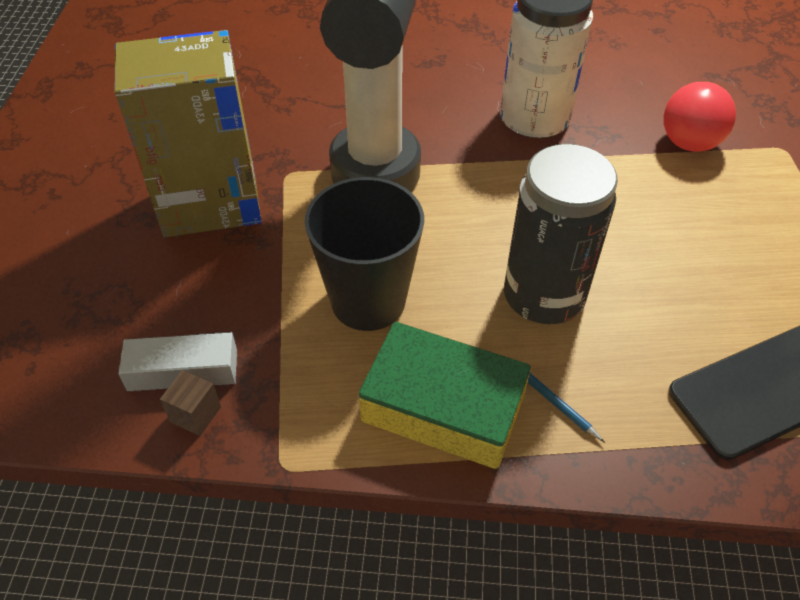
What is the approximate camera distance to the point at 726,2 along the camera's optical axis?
97.2cm

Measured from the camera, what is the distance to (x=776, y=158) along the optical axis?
0.799 m

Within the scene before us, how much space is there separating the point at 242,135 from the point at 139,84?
9.0 centimetres

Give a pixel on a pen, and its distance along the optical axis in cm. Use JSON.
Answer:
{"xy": [563, 407], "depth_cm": 61.3}

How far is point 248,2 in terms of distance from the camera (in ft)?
3.180

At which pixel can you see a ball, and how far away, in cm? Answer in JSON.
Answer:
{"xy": [699, 116], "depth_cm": 75.5}

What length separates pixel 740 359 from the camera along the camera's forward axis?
25.18 inches

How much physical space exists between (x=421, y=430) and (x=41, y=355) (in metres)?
0.318

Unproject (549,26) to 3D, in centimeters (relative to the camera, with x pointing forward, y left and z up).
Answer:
(71.4, -13.3, 24.4)

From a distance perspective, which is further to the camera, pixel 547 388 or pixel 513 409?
pixel 547 388

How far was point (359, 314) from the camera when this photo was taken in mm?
643

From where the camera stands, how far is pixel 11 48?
2081mm

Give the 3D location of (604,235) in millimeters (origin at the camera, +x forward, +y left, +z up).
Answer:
(600, -153, 48)

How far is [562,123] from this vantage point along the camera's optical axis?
2.641 feet

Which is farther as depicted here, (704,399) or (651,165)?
(651,165)

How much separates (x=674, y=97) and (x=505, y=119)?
0.164m

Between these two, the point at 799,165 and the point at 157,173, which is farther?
the point at 799,165

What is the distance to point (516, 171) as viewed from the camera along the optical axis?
0.786 metres

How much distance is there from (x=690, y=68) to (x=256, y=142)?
0.485 metres
